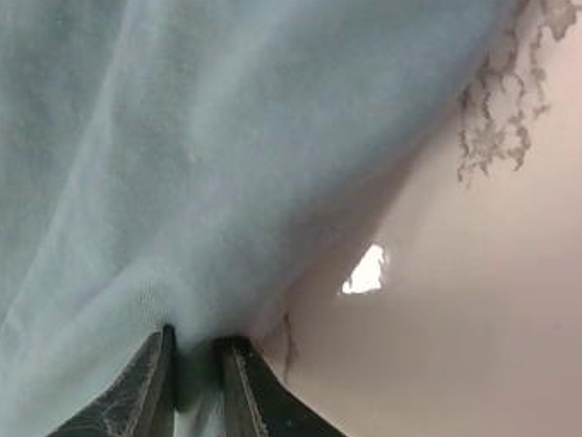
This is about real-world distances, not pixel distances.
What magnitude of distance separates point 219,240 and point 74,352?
61 mm

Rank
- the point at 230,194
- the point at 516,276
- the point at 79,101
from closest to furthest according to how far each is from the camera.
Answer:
1. the point at 516,276
2. the point at 230,194
3. the point at 79,101

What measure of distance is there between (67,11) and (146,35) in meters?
0.031

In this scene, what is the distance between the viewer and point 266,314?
0.149 m

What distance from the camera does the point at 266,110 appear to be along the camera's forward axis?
0.143 meters

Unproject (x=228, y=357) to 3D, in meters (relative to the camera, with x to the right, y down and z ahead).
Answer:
(-0.012, 0.027, 0.128)

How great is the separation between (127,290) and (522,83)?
0.332 feet

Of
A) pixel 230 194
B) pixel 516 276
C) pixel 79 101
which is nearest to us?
pixel 516 276

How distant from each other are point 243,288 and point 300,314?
1.4cm

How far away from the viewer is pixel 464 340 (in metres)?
0.130

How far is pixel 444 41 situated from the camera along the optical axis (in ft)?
0.414

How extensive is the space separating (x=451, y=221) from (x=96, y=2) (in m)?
0.104

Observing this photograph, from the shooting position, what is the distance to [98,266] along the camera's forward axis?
0.172 meters

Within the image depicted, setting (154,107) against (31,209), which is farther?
(31,209)

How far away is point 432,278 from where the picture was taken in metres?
0.132

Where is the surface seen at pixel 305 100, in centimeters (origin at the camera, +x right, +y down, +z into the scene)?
(0.3, -2.4, 13.9)

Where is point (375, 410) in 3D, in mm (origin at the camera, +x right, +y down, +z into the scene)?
(17, 40, 139)

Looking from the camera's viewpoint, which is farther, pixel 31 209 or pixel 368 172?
pixel 31 209

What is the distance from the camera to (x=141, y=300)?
0.164 metres

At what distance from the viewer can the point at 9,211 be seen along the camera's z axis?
189 mm

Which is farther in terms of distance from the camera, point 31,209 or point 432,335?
point 31,209

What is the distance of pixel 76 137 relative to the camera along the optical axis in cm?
17.7

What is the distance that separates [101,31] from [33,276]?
0.072 metres
